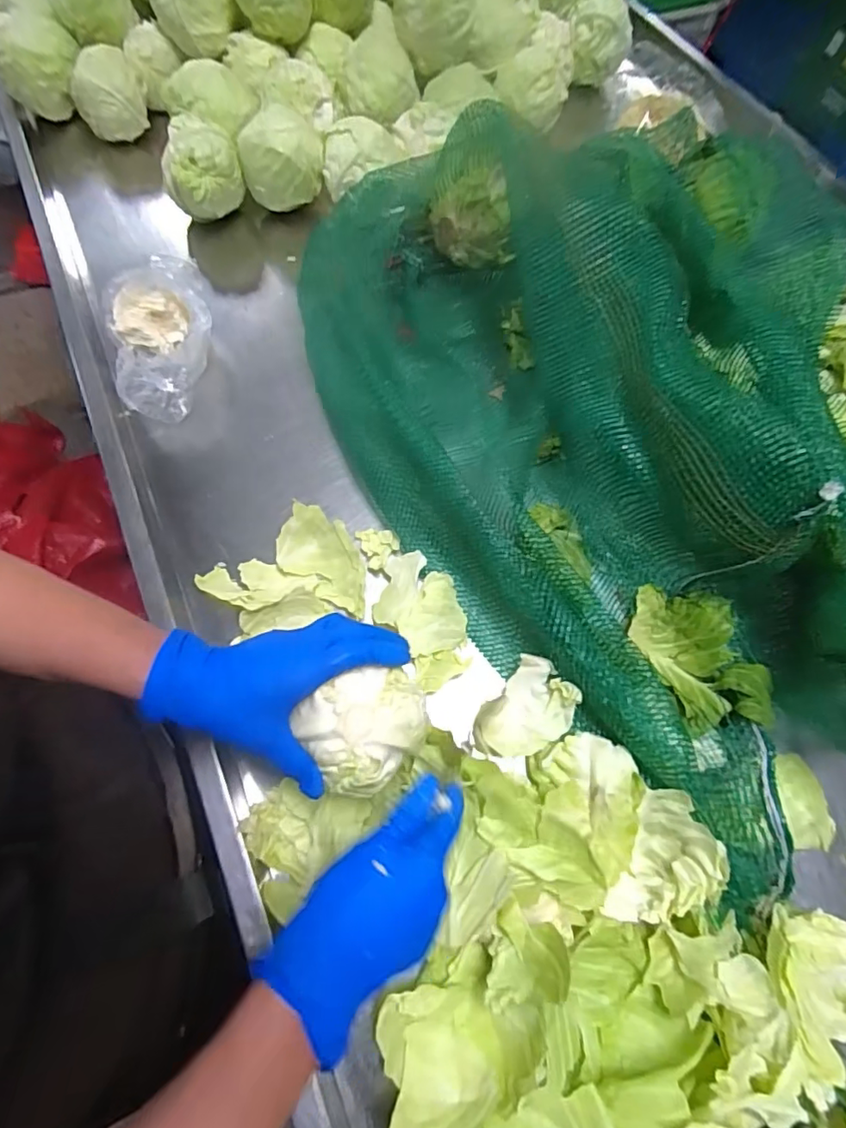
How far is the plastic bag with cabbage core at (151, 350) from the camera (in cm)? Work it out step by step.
Edge pixels: (152, 258), (177, 423)
Actual size ≈ 19.4 cm
Size in the image = √((177 − 152)² + (423 − 258)²) = 167 px
Focal length ≈ 530 px
Distance from the camera = focal length × actual size / size in the image = 530 × 19.4 / 167 = 61.6 cm
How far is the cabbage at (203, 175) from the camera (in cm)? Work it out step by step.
Edge pixels: (199, 119), (199, 223)
Actual size ≈ 13.9 cm
Size in the image = 223 − 119 = 104 px
Distance from the camera = focal length × actual size / size in the image = 530 × 13.9 / 104 = 70.8 cm
